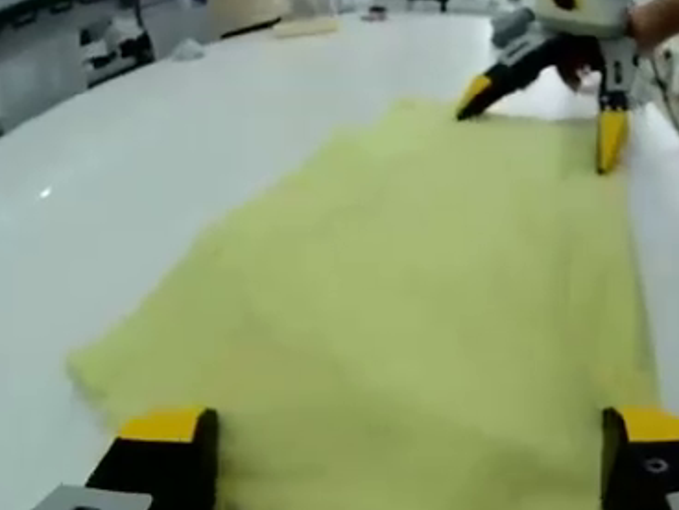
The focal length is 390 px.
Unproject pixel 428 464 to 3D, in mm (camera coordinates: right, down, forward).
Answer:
(24, 62, 102)

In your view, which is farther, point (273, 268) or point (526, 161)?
point (526, 161)

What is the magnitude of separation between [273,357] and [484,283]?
0.093m

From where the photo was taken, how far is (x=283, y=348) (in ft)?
0.479

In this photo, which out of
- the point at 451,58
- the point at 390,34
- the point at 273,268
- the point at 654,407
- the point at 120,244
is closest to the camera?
the point at 654,407

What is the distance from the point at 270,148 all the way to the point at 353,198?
0.424 ft

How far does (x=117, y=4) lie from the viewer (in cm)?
204.8

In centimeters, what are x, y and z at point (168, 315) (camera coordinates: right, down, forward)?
(-7.8, 2.7, 16.6)

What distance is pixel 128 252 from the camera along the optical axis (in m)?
0.221

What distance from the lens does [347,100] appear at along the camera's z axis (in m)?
0.419

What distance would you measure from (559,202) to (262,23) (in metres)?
1.441

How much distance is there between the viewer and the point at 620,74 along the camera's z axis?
0.218 m

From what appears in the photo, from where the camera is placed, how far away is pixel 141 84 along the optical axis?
708 millimetres

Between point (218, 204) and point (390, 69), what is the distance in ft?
1.341

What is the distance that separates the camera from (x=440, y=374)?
0.129 m

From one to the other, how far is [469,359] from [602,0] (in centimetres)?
26.3

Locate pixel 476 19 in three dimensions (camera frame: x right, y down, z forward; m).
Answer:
(0.534, -0.969, 1.332)

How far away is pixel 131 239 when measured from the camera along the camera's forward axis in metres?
0.232

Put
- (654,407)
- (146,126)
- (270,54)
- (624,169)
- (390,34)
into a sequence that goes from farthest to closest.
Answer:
(390,34) → (270,54) → (146,126) → (624,169) → (654,407)

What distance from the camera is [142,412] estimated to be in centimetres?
12.7

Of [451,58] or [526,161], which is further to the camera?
[451,58]

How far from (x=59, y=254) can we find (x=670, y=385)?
35.8 cm

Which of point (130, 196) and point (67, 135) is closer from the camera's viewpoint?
point (130, 196)
